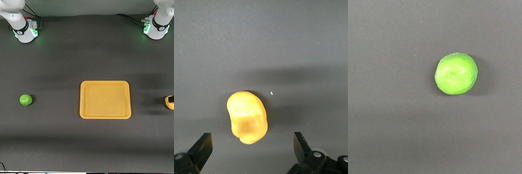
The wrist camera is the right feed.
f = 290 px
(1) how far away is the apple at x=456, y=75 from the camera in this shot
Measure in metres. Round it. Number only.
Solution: 0.49
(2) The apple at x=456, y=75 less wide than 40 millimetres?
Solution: no
